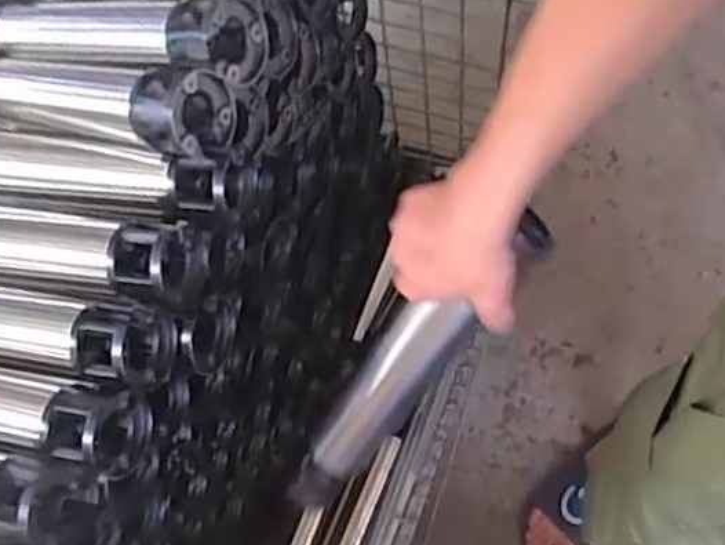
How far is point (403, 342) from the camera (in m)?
0.71
